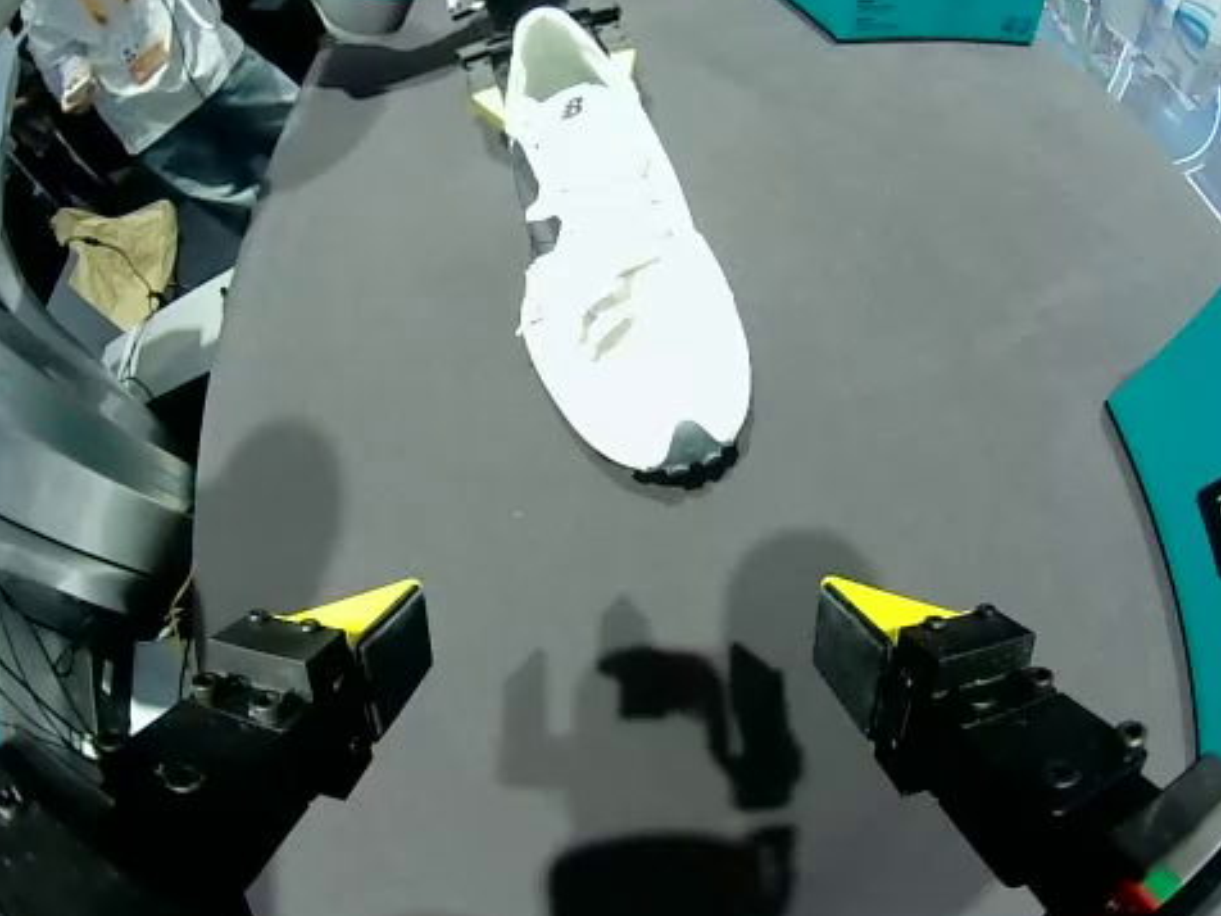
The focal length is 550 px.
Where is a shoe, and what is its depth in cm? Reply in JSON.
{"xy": [629, 329], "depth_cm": 24.4}
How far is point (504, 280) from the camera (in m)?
0.340
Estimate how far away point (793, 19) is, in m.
0.455
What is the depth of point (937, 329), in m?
0.279
